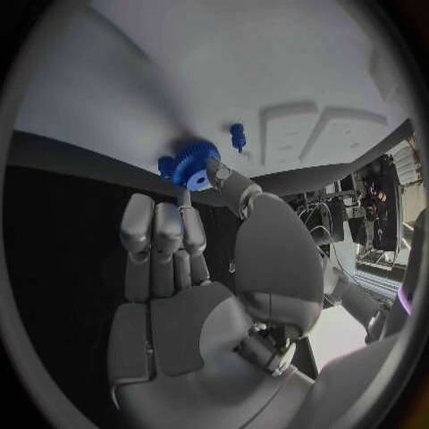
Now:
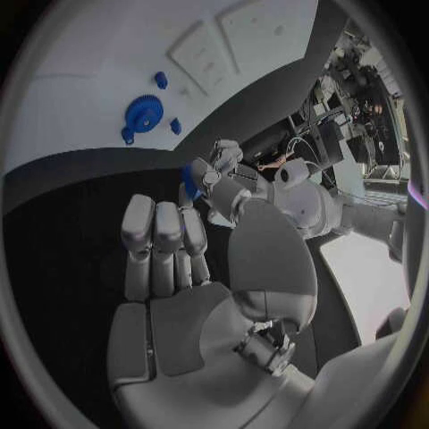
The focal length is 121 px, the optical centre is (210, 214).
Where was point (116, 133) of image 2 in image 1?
[152, 159]
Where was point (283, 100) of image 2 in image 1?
[313, 182]
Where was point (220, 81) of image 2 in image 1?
[281, 160]
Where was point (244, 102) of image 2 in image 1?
[283, 177]
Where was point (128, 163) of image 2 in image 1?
[149, 184]
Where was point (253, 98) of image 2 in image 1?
[292, 176]
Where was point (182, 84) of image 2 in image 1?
[250, 147]
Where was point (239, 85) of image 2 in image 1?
[291, 166]
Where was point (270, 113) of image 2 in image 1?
[296, 188]
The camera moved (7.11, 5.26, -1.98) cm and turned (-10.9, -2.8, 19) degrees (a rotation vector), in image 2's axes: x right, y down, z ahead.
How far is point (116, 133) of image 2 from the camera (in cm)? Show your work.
Match in image 1: (152, 159)
Lens distortion: too large to triangulate
Depth ≈ 14.9 cm
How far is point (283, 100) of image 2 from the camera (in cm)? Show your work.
Match in image 1: (313, 182)
Lens distortion: too large to triangulate
Depth ≈ 31.3 cm
